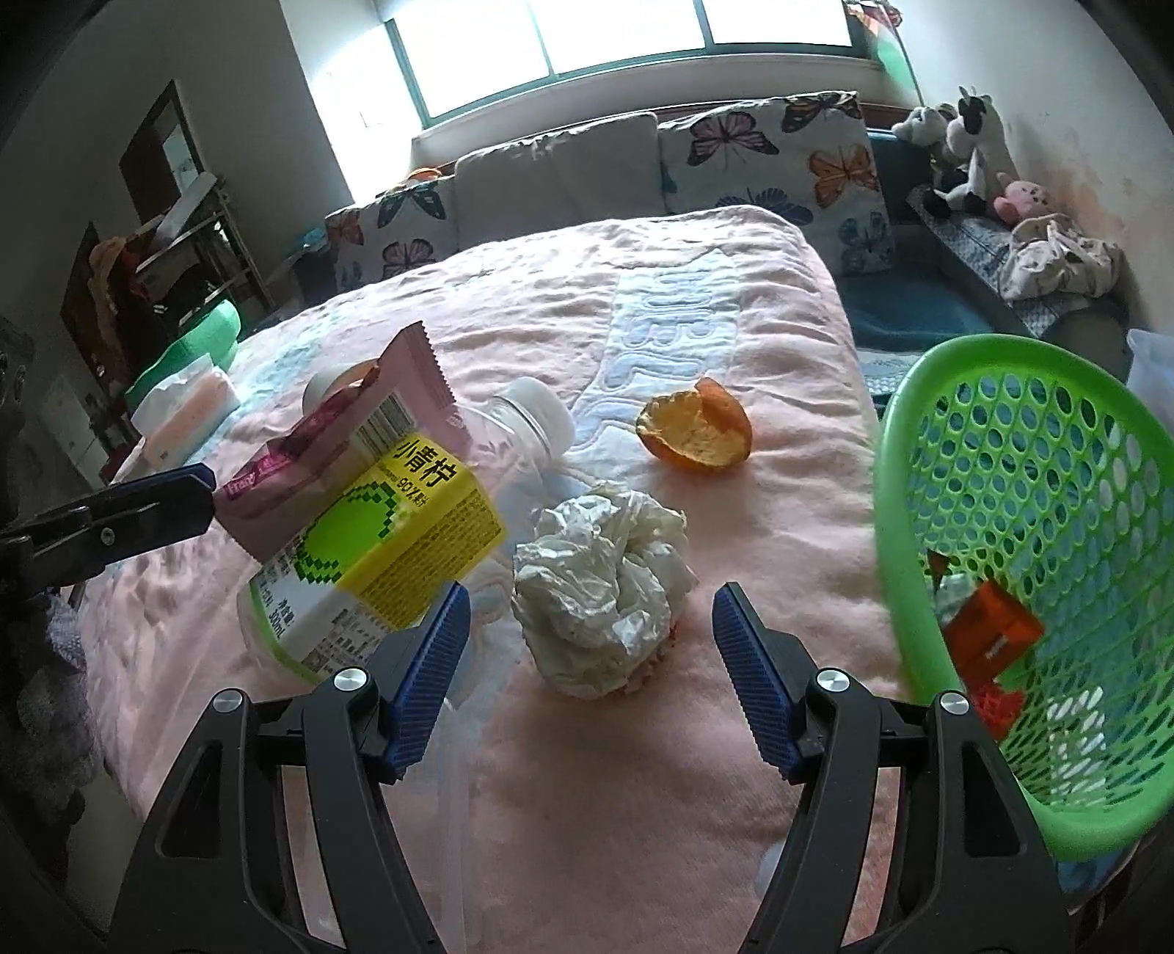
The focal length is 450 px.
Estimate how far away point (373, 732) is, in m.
0.064
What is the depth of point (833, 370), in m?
0.203
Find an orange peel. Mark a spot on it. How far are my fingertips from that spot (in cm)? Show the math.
Where the fingertips would meet: at (594, 597), depth ≈ 12.9 cm
Orange peel: at (698, 428), depth ≈ 17.6 cm
Ahead = object depth − fingertip depth = 17.6 − 12.9 = 4.7 cm
Right of the fingertips ≈ 4.2 cm
Down from the fingertips ≈ -5.4 cm
Total distance = √(ahead² + right² + down²) = √(4.7² + 4.2² + (-5.4)²) = 8.3 cm
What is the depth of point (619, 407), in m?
0.229
